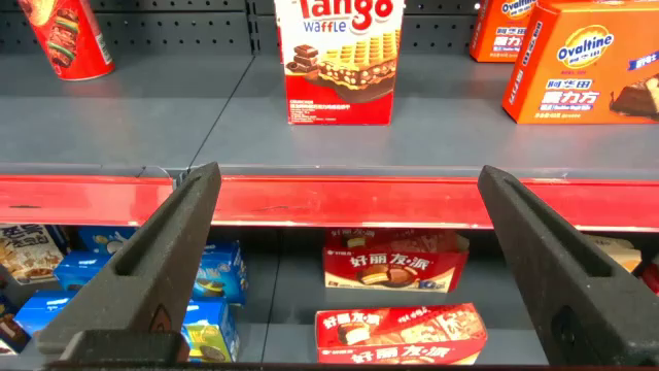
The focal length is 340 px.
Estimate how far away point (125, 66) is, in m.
0.459
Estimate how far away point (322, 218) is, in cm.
27.2
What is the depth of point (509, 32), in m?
0.458
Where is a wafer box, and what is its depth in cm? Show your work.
Pixel: (340, 57)
Endpoints: (282, 62), (396, 62)
Size in the image = 396 - 282 = 114 px
True size ~ 9.8 cm
Distance from the camera = focal length * true size / size in the image = 340 * 9.8 / 114 = 29.2 cm
